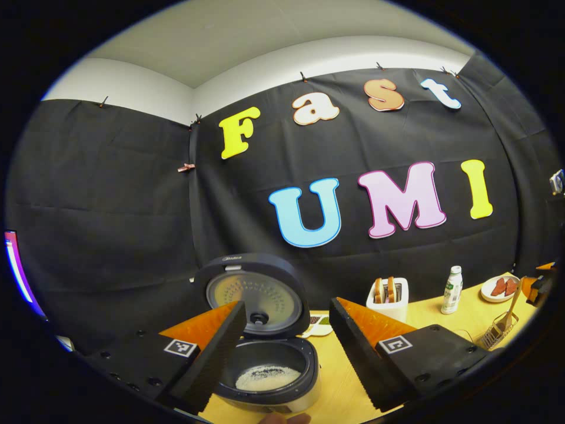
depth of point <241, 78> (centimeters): 109.2
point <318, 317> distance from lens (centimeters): 67.1
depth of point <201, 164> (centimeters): 105.2
